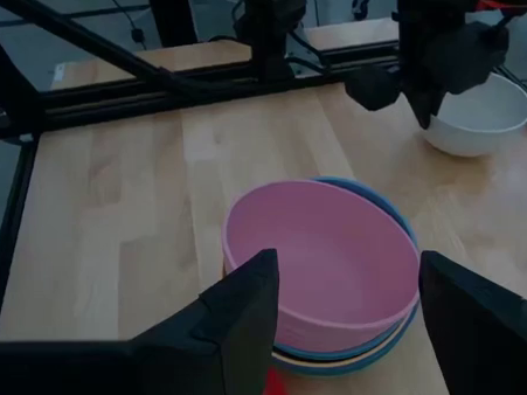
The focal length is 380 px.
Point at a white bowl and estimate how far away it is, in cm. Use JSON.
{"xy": [483, 117], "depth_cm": 53.8}
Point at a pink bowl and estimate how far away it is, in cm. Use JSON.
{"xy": [347, 254], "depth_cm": 32.4}
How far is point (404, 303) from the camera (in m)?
0.265
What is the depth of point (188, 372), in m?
0.050
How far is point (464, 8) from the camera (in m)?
0.352
